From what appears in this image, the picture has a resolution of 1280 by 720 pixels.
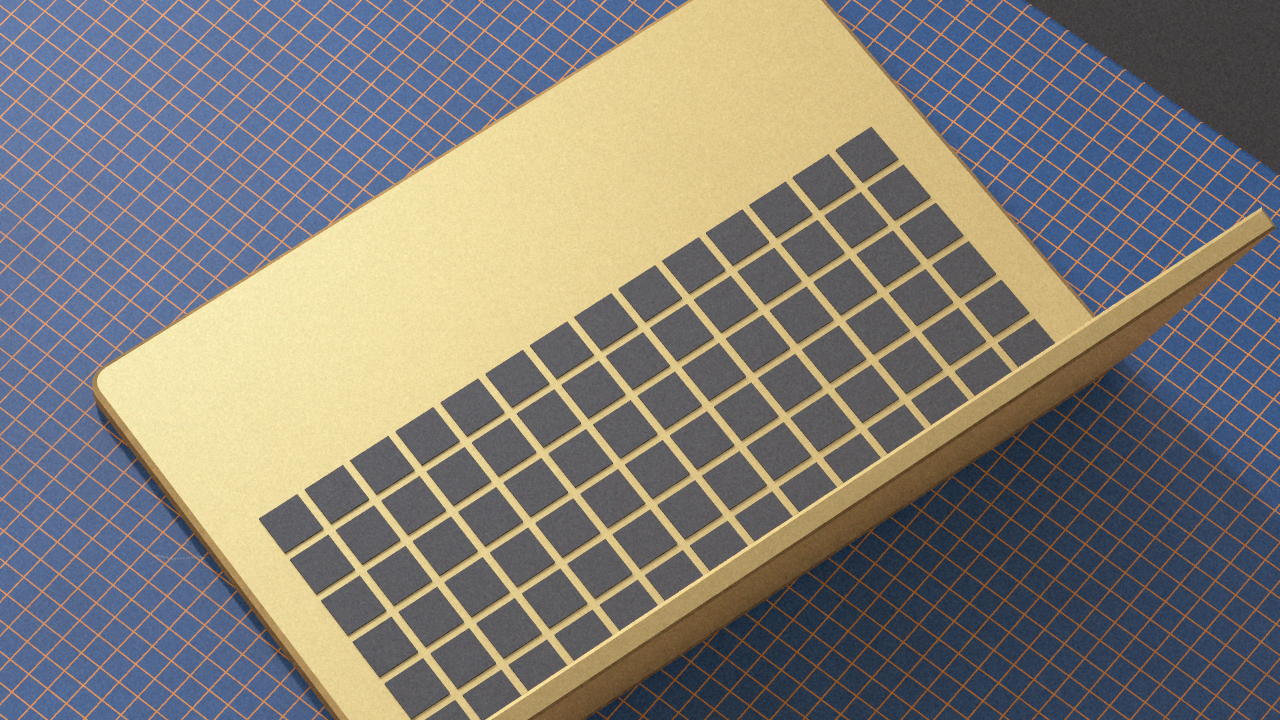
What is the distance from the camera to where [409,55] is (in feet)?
6.378

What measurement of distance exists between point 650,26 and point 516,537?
209mm

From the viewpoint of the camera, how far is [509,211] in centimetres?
190.1

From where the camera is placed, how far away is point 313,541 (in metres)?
1.843

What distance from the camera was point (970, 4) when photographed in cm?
195.3

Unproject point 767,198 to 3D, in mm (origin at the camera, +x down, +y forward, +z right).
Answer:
(-57, 1902, 45)

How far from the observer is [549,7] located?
1.953 metres

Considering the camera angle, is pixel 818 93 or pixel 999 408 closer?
pixel 999 408

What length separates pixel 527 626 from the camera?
182.8 cm

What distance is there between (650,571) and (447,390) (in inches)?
3.91

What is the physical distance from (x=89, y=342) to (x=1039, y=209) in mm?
340

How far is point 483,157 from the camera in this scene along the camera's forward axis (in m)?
1.911

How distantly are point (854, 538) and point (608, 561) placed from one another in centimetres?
8.6

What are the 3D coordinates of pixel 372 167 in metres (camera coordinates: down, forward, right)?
(-0.069, 1.923, -0.096)

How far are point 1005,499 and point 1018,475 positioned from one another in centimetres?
1.0

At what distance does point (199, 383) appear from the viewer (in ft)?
6.138

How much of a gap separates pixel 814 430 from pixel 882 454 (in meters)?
0.025

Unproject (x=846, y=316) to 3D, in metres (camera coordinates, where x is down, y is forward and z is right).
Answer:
(-0.015, 1.882, 0.072)

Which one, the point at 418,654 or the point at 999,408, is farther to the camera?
the point at 418,654

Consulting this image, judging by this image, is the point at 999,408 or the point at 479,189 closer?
the point at 999,408

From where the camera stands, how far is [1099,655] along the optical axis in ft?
6.024
